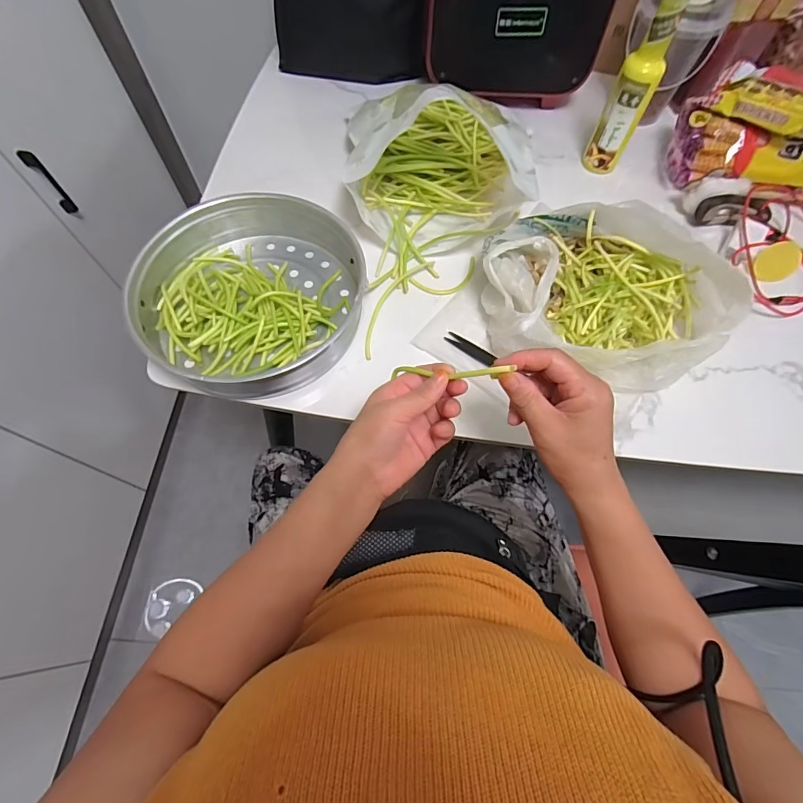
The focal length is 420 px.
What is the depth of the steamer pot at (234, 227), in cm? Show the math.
Edges: (123, 294), (364, 294)
Real span ~ 28.7 cm
Span in the image = 364 - 123 = 241 px
Depth = focal length * real span / span in the image = 420 * 28.7 / 241 = 50.0 cm
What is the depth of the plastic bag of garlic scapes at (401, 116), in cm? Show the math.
Edges: (343, 166), (535, 166)
Real span ~ 25.4 cm
Span in the image = 535 - 343 = 192 px
Depth = focal length * real span / span in the image = 420 * 25.4 / 192 = 55.6 cm
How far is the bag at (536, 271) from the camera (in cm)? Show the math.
Edges: (481, 297), (751, 297)
Real span ~ 31.1 cm
Span in the image = 751 - 481 = 270 px
Depth = focal length * real span / span in the image = 420 * 31.1 / 270 = 48.4 cm
